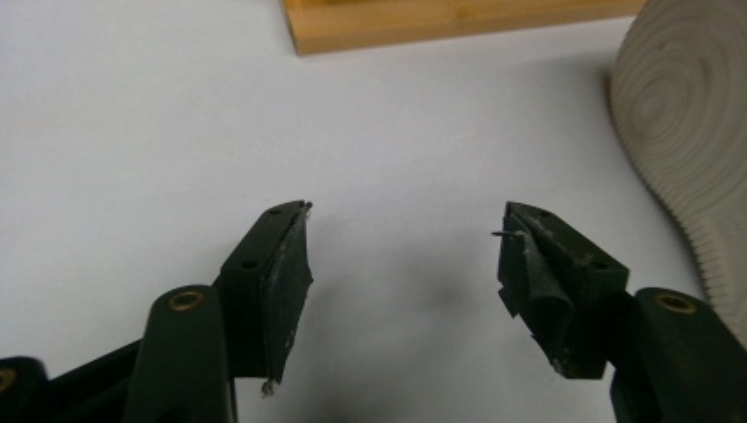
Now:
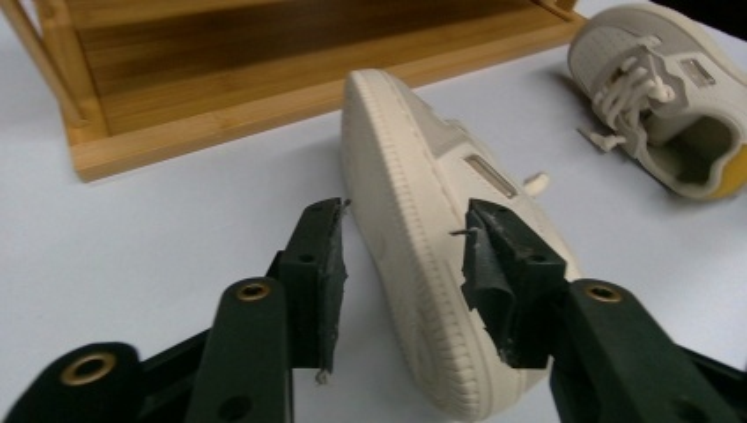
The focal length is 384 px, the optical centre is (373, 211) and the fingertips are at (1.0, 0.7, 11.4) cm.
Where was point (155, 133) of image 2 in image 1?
[378, 11]
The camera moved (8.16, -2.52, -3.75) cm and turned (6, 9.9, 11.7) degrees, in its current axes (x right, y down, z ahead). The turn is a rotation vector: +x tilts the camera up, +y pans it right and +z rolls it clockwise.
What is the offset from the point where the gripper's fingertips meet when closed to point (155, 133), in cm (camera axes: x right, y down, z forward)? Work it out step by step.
In image 1: (378, 11)
Lens distortion: small
Without the rotation = (378, 11) rotated by (-6, -9.9, -11.7) degrees = (277, 66)
Shift in x = 277 − 155 = 122 px
Pixels from centre = 277 − 373 = -96 px
Depth = (focal length × move right − pixels from centre × move ahead) / shift = (384 × 8.16 − (-96) × (-3.75)) / 122 = (3133.44 − 360) / 122 = 2773.44 / 122 = 22.7 cm
Right of the camera = (x − centre x) × depth / focal length = (155 − 373) × 22.7 / 384 = -12.9 cm
Down from the camera = (y − centre y) × depth / focal length = (133 − 211) × 22.7 / 384 = -4.6 cm
From the fingertips = (right, down, depth) − fingertips = (-12.9, -4.6, 22.7) − (1.0, 0.7, 11.4) = (-13.9, -5.3, 11.3) cm
Between the fingers? no
